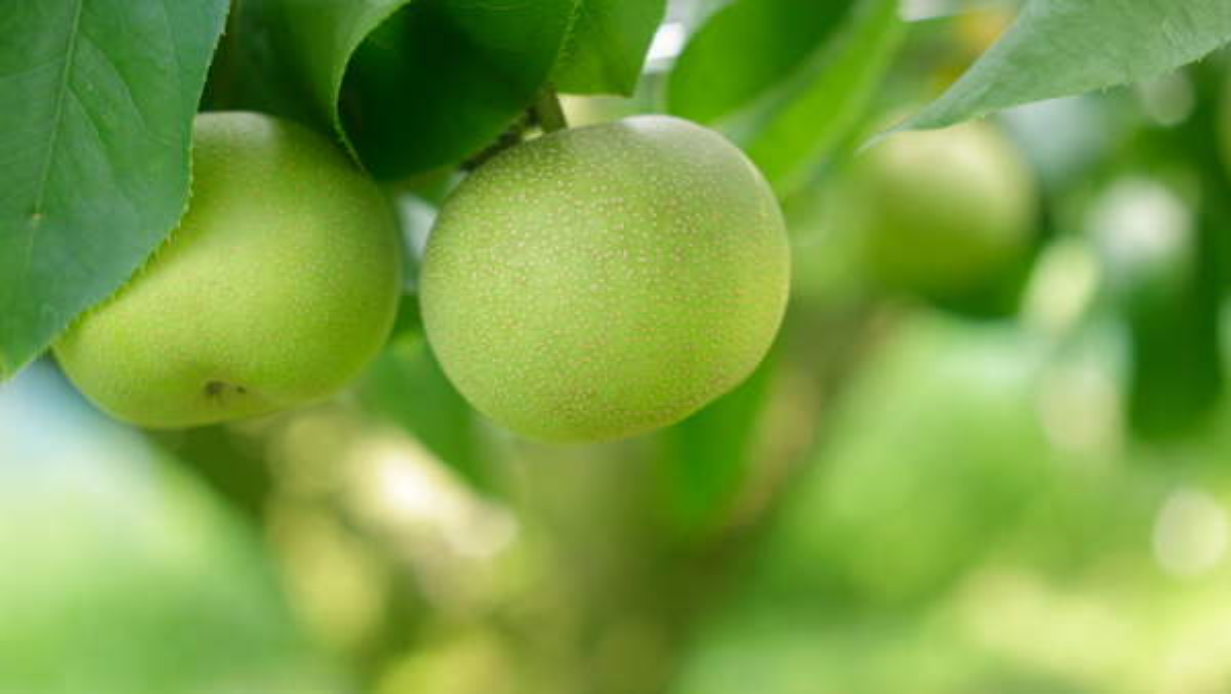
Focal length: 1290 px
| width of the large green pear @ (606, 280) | 8.3 cm |
